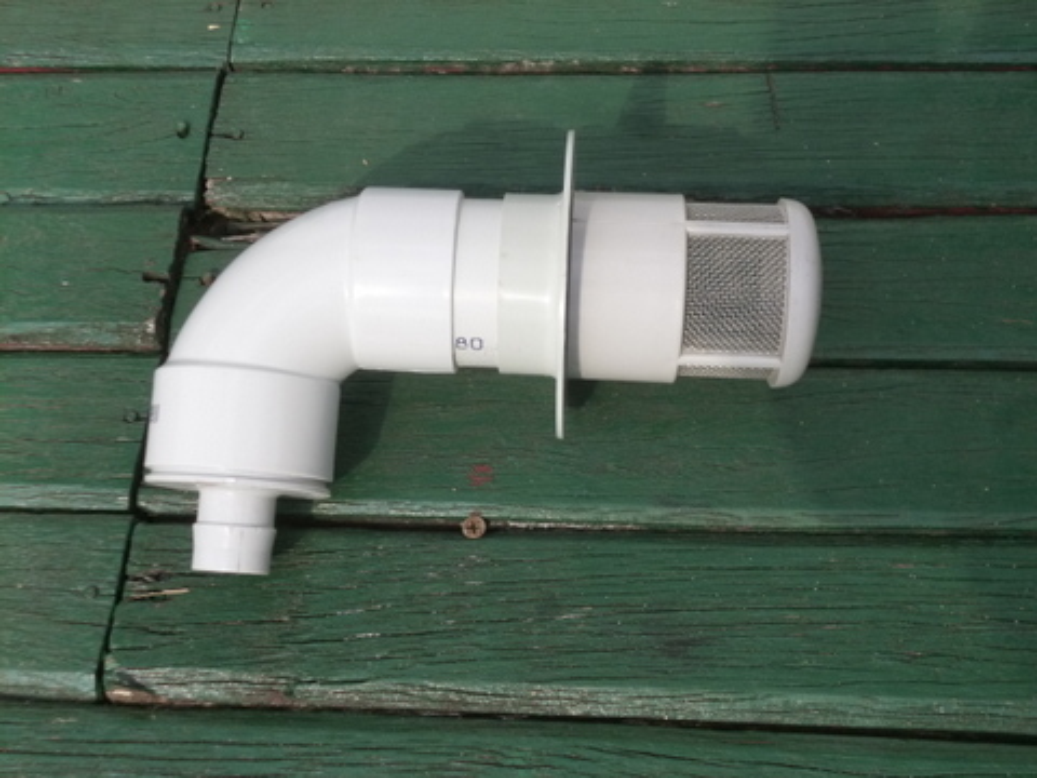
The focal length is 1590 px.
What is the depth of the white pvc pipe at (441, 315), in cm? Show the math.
Opposite edges: (144, 468), (815, 226)
Actual span ≈ 32.0 cm
Span in pixels = √((815 - 144)² + (468 - 226)²) = 713 px
Distance = focal length × actual span / span in pixels = 1590 × 32.0 / 713 = 71.4 cm
